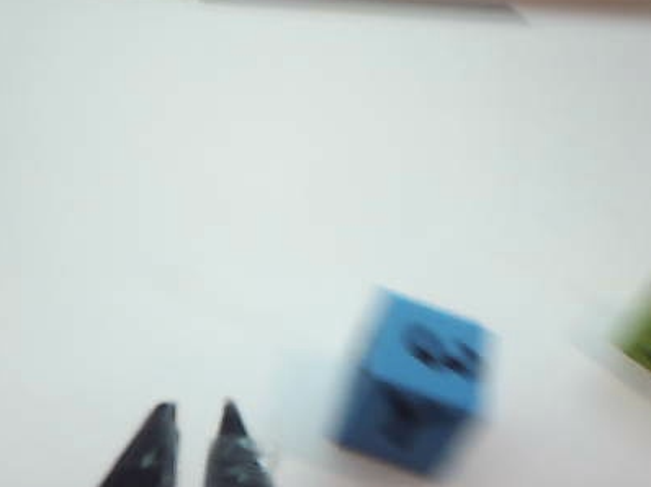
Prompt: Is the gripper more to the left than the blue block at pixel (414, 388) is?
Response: Yep

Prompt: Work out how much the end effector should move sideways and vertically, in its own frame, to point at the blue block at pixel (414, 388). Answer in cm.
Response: Right: 6.7 cm and down: 15.9 cm

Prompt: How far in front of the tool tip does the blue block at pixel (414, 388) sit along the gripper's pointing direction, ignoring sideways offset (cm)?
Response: 15.3 cm

